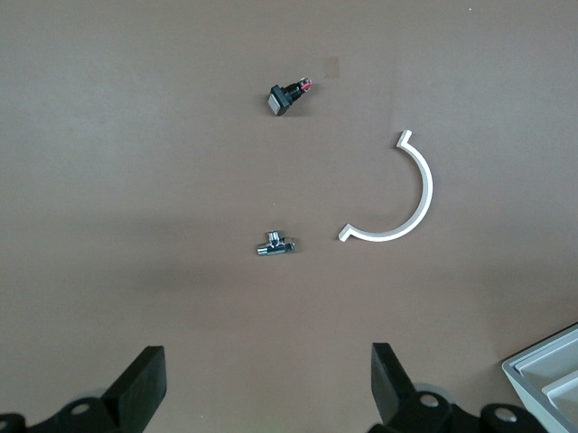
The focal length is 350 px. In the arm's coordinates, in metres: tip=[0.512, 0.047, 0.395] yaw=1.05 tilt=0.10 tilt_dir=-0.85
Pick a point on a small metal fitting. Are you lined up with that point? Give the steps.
Small metal fitting: pixel (277, 245)
Spot straight below the gripper: (293, 212)
Error right in the picture ≈ -0.026 m
Error up in the picture ≈ -0.051 m
Picture right, in the arm's axes = (cos(yaw), sin(yaw)) = (cos(1.05), sin(1.05)) = (0.498, 0.867)
Picture up, in the arm's axes = (-sin(yaw), cos(yaw)) = (-0.867, 0.498)
Move = error right · picture right + error up · picture up = -0.026 · (0.498, 0.867) + (-0.051) · (-0.867, 0.498) = (0.031, -0.048) m
Target = tip + move = (0.512, 0.047) + (0.031, -0.048) = (0.543, -0.001) m
Distance to move = √(0.031² + (-0.048)²) = 0.057 m
Lined up (within 0.02 m)? 0.057 ≥ 0.02, so no
